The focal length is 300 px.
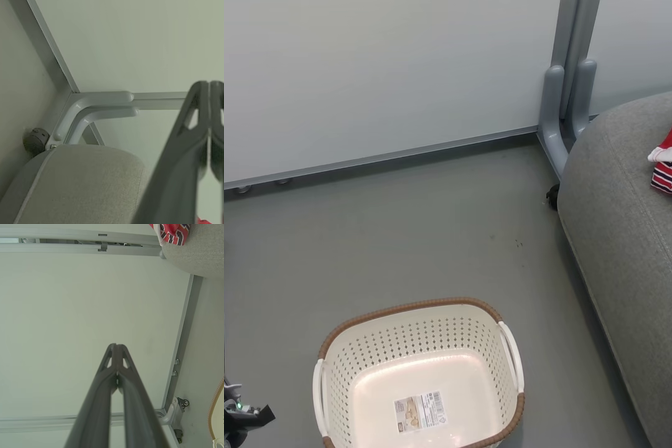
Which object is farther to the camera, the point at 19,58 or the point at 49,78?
the point at 49,78

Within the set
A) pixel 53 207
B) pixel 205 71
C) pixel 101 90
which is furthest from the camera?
pixel 101 90

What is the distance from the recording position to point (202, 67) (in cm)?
76.0

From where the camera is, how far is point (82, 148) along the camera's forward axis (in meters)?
0.767

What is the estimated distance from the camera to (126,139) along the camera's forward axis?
1.063 metres

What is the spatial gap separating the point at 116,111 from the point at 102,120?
0.080 m

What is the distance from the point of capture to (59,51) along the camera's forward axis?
84.1 cm

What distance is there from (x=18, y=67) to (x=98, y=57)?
0.191m

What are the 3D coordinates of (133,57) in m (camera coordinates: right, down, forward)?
(0.054, -0.140, 0.793)

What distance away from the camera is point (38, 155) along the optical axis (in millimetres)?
787

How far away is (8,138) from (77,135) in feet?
0.684

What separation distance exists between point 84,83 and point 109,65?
0.365 ft

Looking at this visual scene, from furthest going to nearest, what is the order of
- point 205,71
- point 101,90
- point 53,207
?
point 101,90 → point 205,71 → point 53,207

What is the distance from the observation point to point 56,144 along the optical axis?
87.3 centimetres

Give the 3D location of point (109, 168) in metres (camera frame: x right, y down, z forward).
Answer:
(-0.001, 0.122, 0.704)

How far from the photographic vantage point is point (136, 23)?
71.0cm

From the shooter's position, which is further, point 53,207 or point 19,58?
point 19,58

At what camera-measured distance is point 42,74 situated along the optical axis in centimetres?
92.1

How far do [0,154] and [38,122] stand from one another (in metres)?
0.150

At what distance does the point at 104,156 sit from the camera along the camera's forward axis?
2.397 ft

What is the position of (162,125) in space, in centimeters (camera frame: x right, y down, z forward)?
(15.9, 4.3, 96.4)

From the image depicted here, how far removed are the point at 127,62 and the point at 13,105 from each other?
0.954 ft
